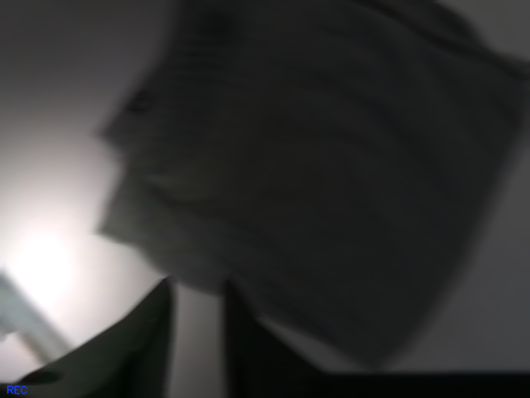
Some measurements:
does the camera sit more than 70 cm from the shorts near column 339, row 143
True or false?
false
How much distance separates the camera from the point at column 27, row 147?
That's 37.0 cm.
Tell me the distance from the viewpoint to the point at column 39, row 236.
Roughly 36.9 cm from the viewpoint.
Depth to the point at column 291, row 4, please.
I'd estimate 34.3 cm.
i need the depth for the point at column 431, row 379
About 3.4 cm.
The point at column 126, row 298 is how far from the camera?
It's roughly 36.0 cm from the lens.
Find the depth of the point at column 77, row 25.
About 36.4 cm from the camera.
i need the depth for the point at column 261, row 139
Around 34.6 cm.
